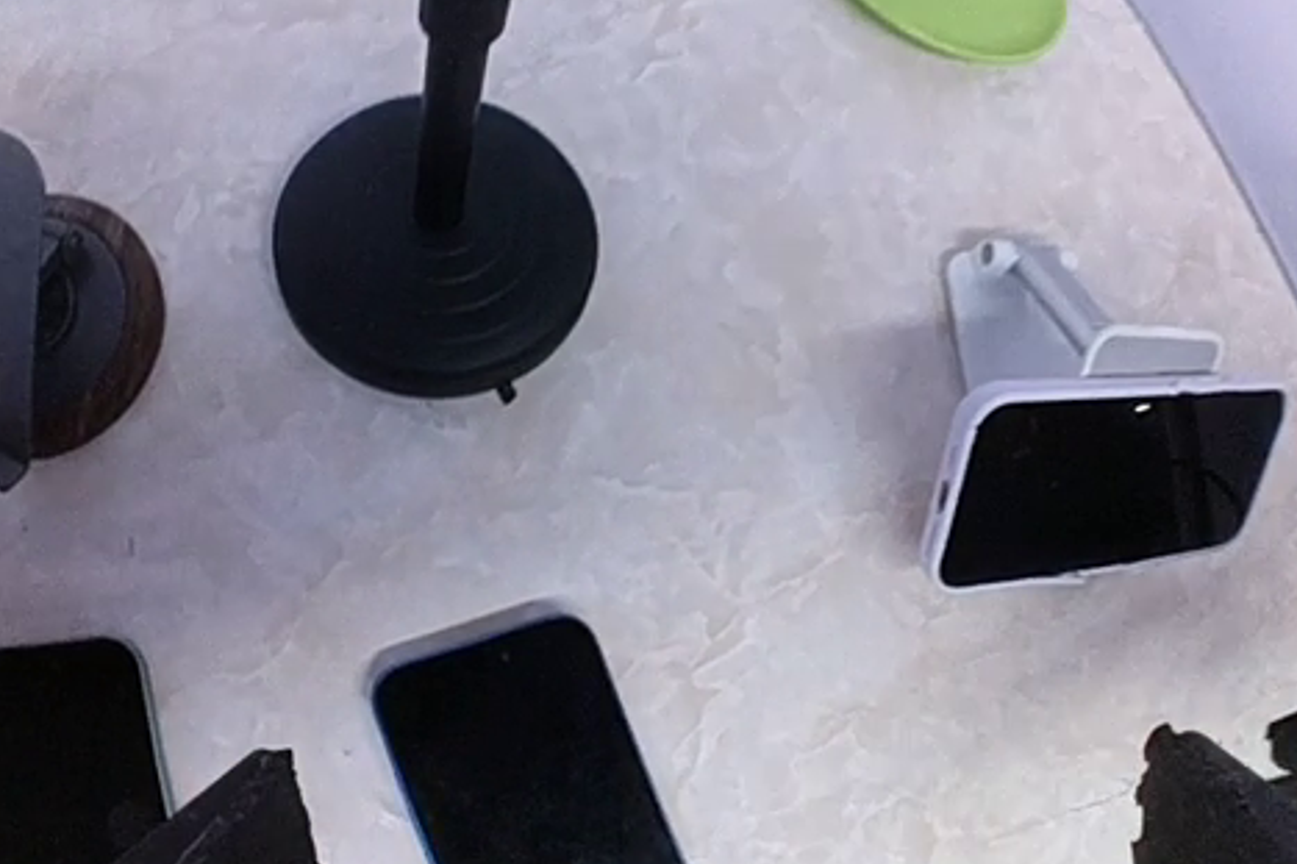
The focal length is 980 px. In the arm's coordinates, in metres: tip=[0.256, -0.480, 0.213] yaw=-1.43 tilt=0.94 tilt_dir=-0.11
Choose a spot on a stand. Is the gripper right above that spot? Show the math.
Stand: at (437, 237)
Where the gripper would land: (506, 774)
Error right in the picture ≈ -0.034 m
Error up in the picture ≈ 0.166 m
Picture right, in the arm's axes = (cos(yaw), sin(yaw)) = (cos(-1.43), sin(-1.43)) = (0.140, -0.990)
Picture up, in the arm's axes = (-sin(yaw), cos(yaw)) = (0.990, 0.140)
Move = error right × picture right + error up × picture up = -0.034 × (0.140, -0.990) + 0.166 × (0.990, 0.140) = (0.160, 0.057) m
Goal = tip + move = (0.256, -0.480) + (0.160, 0.057) = (0.416, -0.423) m
Length of the move = √(0.160² + 0.057²) = 0.170 m
Lined up (within 0.02 m)? 0.170 ≥ 0.02, so no
